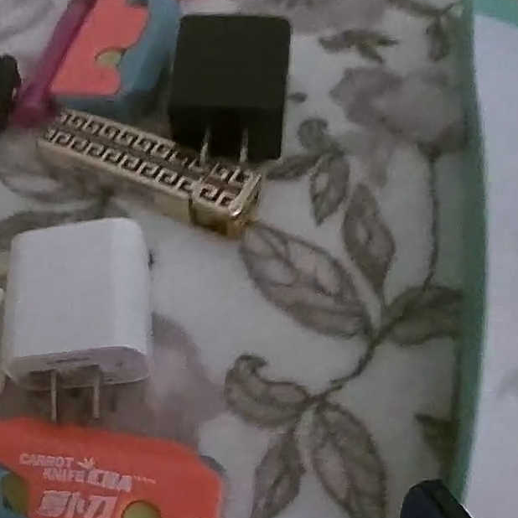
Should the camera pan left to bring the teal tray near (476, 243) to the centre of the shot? No.
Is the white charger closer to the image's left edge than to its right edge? Yes.
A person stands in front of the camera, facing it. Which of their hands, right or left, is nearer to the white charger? Right.
